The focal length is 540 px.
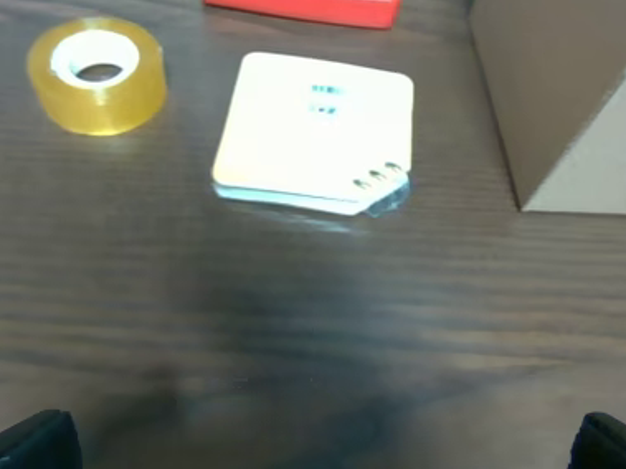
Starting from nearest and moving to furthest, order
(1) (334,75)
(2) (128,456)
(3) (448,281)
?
(2) (128,456)
(3) (448,281)
(1) (334,75)

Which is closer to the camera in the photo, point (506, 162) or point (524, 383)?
point (524, 383)

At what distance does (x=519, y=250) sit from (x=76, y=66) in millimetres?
209

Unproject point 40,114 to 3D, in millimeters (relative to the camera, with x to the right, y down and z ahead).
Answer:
(-120, -53, 239)

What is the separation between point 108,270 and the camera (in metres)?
0.204

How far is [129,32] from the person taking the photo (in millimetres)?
245

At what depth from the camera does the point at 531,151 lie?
8.99 inches

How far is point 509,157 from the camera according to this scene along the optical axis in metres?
0.250

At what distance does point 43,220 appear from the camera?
0.696 feet

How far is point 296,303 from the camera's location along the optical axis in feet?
0.670

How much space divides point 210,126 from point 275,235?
64 mm

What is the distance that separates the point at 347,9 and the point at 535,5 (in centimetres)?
9.6

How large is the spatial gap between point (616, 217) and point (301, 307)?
15.3 centimetres

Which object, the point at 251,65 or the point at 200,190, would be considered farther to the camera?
the point at 251,65

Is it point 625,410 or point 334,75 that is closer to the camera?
point 625,410

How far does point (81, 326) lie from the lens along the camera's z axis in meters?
0.191

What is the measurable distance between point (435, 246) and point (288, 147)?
7.4cm

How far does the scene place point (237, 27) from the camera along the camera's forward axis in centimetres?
28.3

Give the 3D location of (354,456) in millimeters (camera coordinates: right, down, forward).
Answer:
(14, 74, 177)

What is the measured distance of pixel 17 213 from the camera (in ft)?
0.696

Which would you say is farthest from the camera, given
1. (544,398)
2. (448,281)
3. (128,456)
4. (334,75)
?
(334,75)

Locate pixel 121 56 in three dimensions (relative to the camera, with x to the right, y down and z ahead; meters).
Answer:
(-0.084, -0.078, 0.240)

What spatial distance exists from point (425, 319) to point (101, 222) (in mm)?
133
